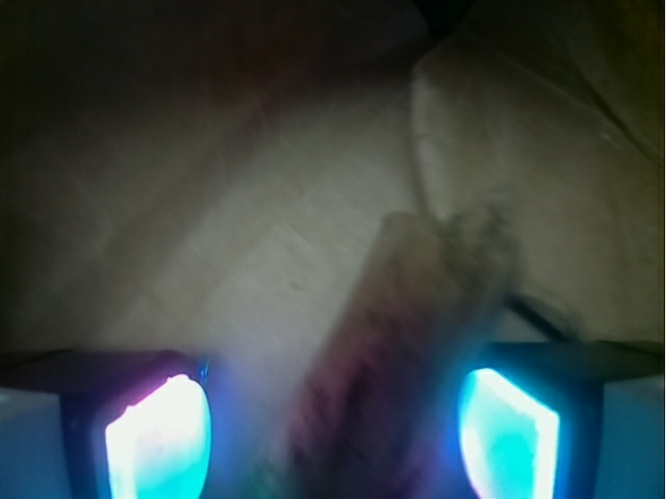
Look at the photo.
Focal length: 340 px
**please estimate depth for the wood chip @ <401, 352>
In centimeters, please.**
6.4cm

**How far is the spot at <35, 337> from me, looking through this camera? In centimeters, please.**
6.4cm

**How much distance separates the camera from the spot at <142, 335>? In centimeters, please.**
6.4cm

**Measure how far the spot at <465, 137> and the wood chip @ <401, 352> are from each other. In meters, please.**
0.048m

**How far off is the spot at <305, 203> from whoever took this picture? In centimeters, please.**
7.2cm

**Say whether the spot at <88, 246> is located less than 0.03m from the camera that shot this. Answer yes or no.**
no

